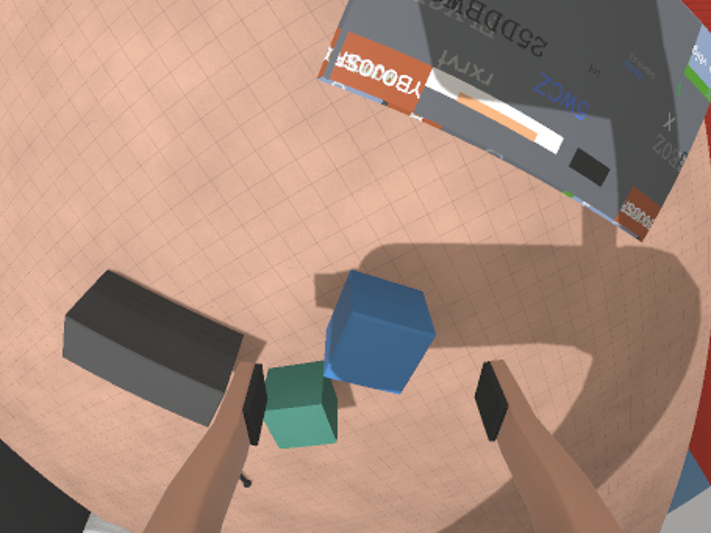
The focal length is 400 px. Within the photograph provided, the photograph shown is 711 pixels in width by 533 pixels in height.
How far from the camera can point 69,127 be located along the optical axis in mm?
149

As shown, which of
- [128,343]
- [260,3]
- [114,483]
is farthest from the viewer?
[114,483]

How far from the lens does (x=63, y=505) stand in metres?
0.364

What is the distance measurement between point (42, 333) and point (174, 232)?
0.138 metres

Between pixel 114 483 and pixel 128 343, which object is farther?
pixel 114 483

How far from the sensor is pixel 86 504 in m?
0.323

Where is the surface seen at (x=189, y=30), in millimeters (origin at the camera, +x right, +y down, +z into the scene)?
(-67, -97, 134)

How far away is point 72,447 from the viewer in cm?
26.7

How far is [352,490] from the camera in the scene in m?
0.281

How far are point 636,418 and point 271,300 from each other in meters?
0.306

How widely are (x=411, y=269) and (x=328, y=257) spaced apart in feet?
0.130

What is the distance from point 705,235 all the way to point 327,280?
0.235 meters

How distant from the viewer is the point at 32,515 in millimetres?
313

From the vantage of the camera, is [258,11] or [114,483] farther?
[114,483]

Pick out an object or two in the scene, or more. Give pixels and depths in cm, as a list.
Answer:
- box (543, 80): 6.0 cm
- block (377, 333): 16.0 cm
- cube (300, 405): 18.7 cm

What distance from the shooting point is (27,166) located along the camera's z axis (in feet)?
0.509

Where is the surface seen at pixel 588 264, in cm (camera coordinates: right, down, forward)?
(12.5, -0.1, 19.1)

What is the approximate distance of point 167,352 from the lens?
166mm
